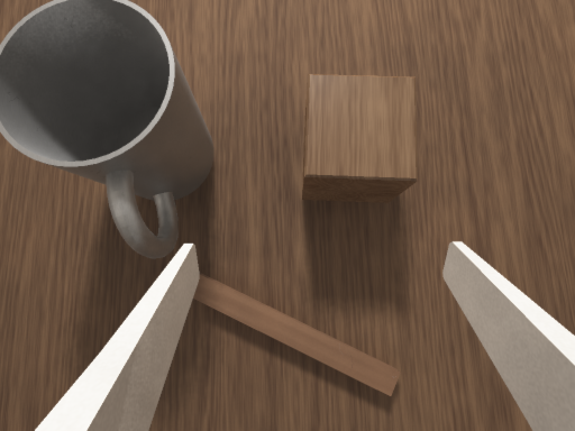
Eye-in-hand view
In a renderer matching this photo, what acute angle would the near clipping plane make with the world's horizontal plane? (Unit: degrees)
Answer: 10
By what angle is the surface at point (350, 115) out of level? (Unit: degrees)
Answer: 0
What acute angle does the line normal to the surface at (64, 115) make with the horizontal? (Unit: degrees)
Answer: 4
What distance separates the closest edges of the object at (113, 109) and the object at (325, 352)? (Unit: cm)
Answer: 2
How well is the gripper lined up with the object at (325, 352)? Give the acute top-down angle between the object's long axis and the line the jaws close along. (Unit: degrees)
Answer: 26
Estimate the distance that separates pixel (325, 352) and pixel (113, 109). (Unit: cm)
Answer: 18
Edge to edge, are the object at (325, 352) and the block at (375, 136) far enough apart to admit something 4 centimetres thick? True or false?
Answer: true
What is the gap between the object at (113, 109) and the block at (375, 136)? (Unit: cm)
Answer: 5
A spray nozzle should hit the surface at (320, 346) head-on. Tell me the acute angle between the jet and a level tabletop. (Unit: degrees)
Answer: 90
